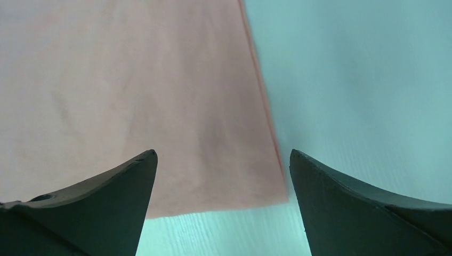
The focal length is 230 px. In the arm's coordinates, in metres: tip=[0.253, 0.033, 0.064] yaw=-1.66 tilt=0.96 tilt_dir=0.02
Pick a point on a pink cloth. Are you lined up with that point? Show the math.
Pink cloth: pixel (129, 74)
Where the gripper would land, going straight down: (232, 152)
Offset right in the image ≈ -0.098 m
Offset up in the image ≈ 0.074 m
Image right, in the arm's axes = (cos(yaw), sin(yaw)) = (cos(-1.66), sin(-1.66)) = (-0.089, -0.996)
Image up, in the arm's axes = (-sin(yaw), cos(yaw)) = (0.996, -0.089)
Move = offset right × image right + offset up × image up = -0.098 × (-0.089, -0.996) + 0.074 × (0.996, -0.089) = (0.082, 0.091) m
New position = tip + move = (0.253, 0.033) + (0.082, 0.091) = (0.335, 0.124) m
Distance to move = √(0.082² + 0.091²) = 0.122 m
Lined up (within 0.02 m)? 0.122 ≥ 0.02, so no
